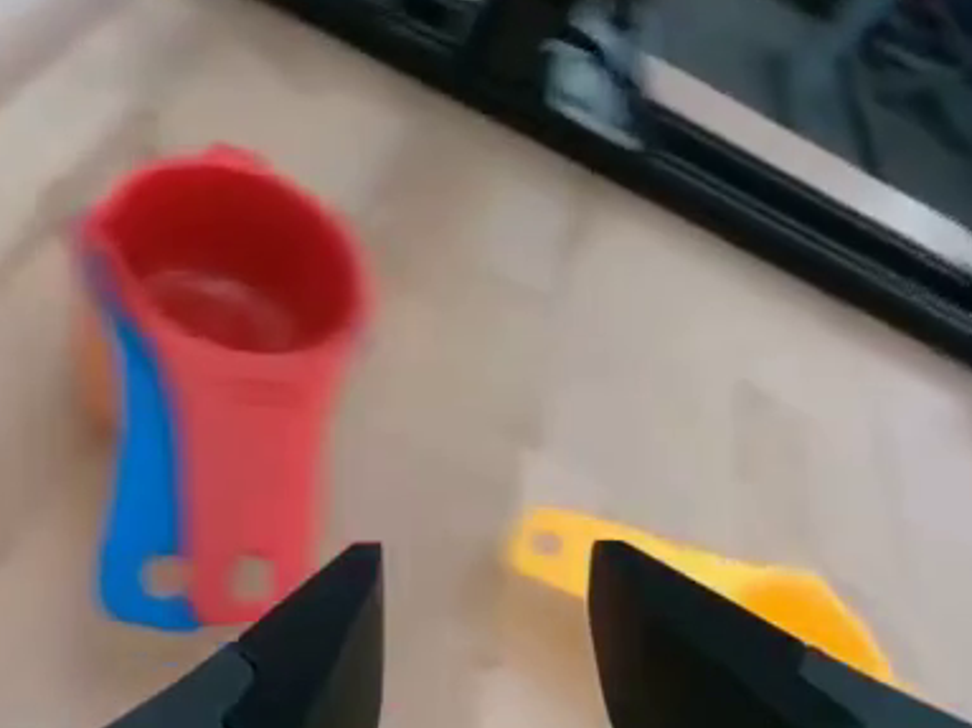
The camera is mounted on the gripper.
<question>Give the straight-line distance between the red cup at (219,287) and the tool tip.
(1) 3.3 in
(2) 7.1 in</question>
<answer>(2)</answer>
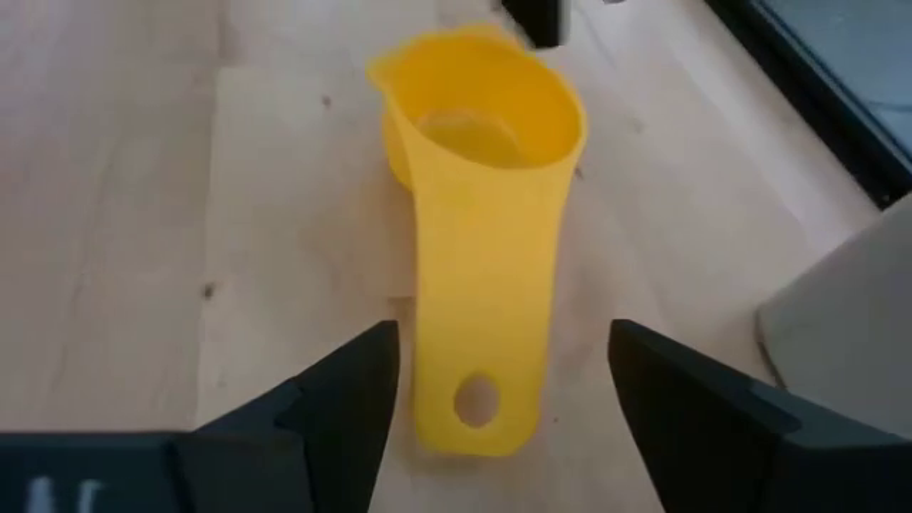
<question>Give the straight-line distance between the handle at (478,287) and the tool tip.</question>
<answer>0.5 in</answer>
